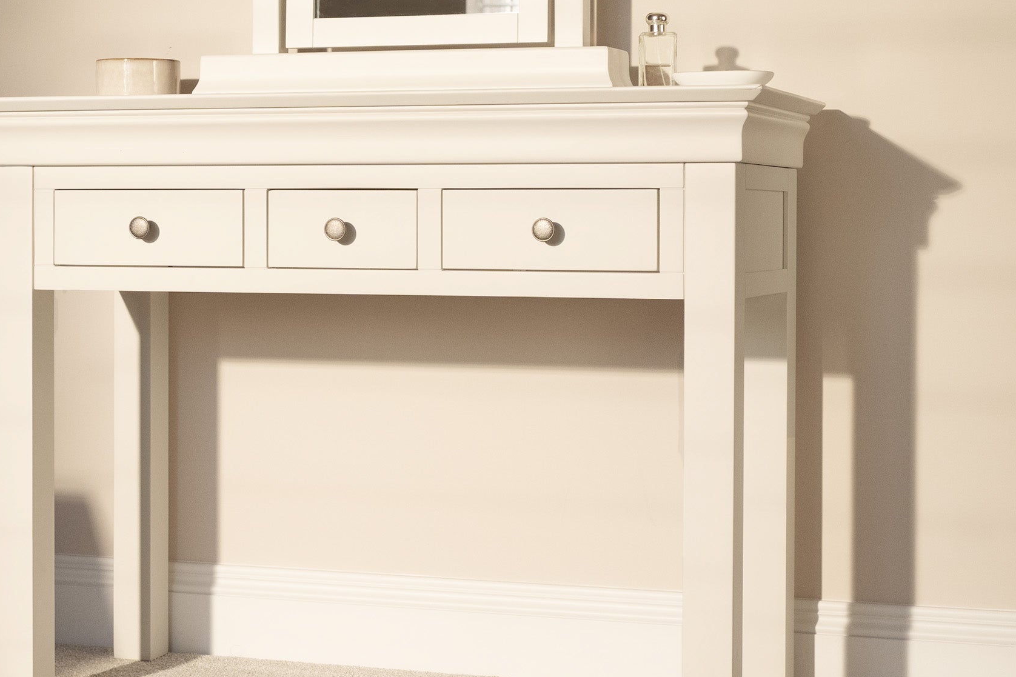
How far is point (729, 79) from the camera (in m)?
1.92
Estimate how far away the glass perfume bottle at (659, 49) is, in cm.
212.7
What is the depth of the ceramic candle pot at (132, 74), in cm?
225.0
